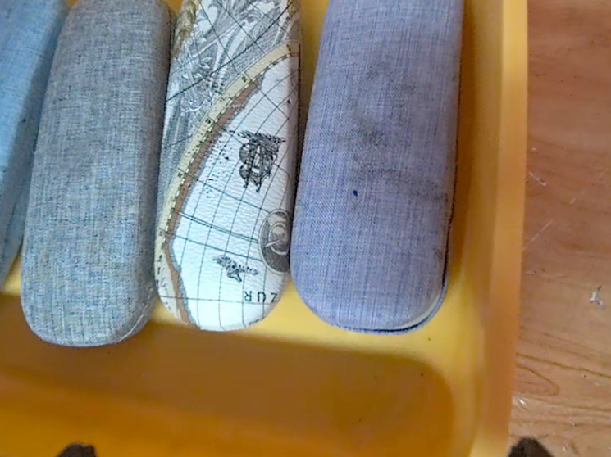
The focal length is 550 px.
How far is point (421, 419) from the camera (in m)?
0.217
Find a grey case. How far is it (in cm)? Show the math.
Pixel: (377, 172)
Endpoints: (305, 133), (455, 143)
Apparent size = sqrt((455 - 305)^2 + (143 - 133)^2) = 150 px
True size ≈ 6.0 cm
Depth = focal length * true size / apparent size = 550 * 6.0 / 150 = 22.0 cm
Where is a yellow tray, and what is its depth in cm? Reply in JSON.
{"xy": [300, 448], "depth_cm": 22.2}
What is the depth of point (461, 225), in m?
0.219
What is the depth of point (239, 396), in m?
0.237
